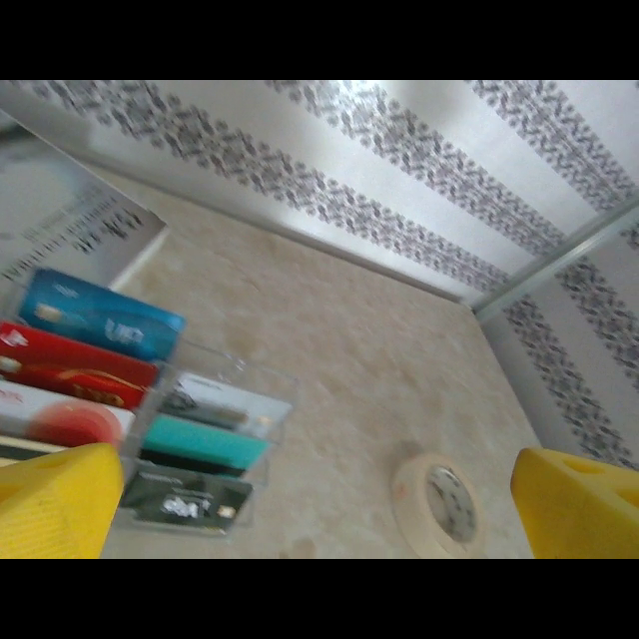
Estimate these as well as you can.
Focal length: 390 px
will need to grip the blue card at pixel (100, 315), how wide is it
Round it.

Close to 0.04 metres.

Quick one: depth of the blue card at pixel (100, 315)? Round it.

Estimated at 0.24 metres.

